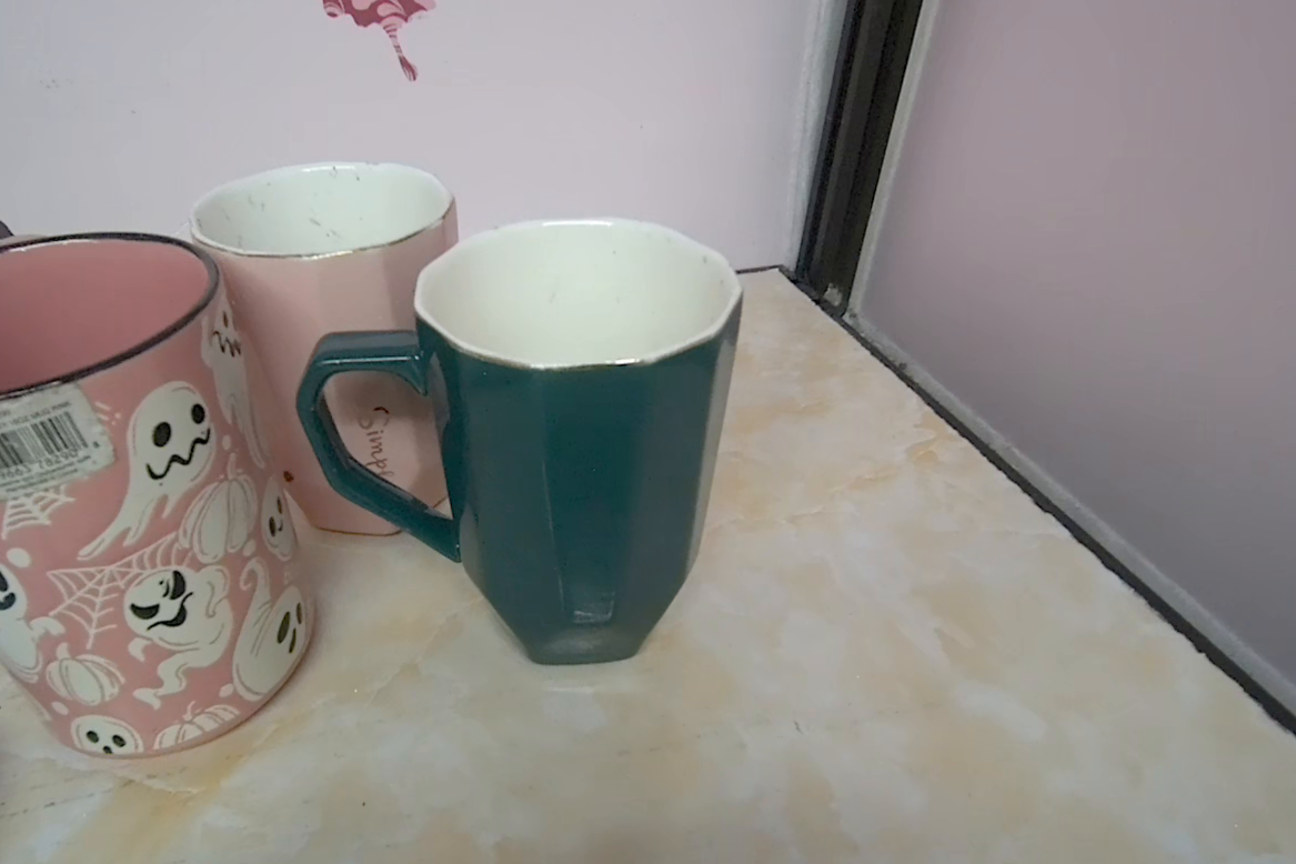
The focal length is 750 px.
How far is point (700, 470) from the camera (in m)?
0.212
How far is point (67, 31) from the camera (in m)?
0.372
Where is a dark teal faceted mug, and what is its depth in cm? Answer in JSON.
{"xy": [583, 496], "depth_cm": 19.8}
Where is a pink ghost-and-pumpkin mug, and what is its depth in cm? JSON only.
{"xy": [88, 542], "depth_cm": 17.7}
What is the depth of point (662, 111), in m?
0.453
